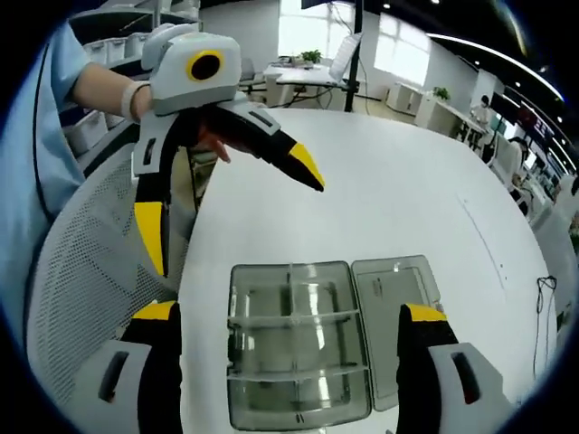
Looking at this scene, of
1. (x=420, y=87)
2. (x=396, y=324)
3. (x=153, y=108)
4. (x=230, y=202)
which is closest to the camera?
(x=153, y=108)

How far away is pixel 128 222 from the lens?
0.188m

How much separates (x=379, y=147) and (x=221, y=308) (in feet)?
1.647

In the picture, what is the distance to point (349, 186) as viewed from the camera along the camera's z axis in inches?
12.97

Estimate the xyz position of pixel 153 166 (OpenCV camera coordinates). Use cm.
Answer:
(-9.5, -3.8, 10.4)

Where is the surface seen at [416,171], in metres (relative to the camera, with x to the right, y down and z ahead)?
(0.314, -0.125, 0.390)

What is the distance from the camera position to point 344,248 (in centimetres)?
24.7

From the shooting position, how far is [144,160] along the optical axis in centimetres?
10.3

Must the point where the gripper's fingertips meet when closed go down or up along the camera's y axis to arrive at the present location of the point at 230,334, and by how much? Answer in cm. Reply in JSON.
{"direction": "down", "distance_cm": 3.5}

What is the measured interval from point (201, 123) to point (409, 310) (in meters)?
0.232

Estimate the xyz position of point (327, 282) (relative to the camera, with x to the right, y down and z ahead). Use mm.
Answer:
(43, 72, 214)

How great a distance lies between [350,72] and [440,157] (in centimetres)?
55.0

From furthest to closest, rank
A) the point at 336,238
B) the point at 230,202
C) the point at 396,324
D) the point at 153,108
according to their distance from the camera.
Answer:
the point at 230,202 > the point at 336,238 > the point at 396,324 > the point at 153,108

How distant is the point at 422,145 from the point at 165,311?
0.756 meters

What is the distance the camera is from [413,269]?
19.5 cm

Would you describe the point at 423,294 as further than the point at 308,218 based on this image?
No

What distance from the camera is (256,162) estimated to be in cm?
37.0

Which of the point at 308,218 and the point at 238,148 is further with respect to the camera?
the point at 308,218

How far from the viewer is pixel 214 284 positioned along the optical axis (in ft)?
0.684

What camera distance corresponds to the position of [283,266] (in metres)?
0.180

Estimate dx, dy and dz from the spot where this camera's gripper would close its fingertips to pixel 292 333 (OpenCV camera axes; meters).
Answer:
(-0.002, 0.054, 0.050)

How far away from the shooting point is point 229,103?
0.149 m

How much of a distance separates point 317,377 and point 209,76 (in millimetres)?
282

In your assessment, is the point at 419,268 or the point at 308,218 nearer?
the point at 419,268

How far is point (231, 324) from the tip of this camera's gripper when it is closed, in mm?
62

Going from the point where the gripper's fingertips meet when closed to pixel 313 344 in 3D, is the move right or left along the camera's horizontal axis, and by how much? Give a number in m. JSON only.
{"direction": "right", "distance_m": 0.020}

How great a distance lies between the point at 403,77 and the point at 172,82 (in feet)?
17.442
